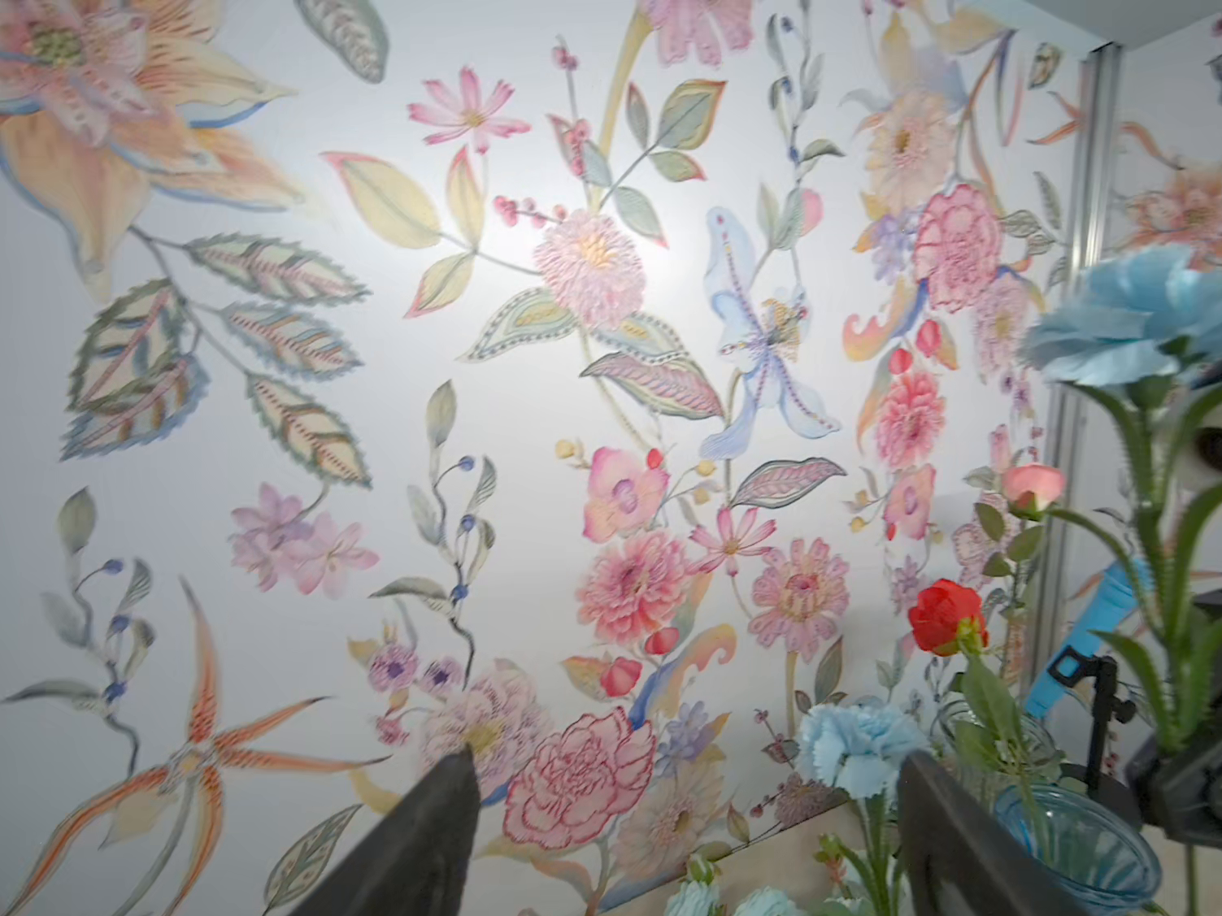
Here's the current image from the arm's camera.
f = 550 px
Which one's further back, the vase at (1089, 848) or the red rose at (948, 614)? The red rose is further.
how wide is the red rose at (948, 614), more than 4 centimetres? yes
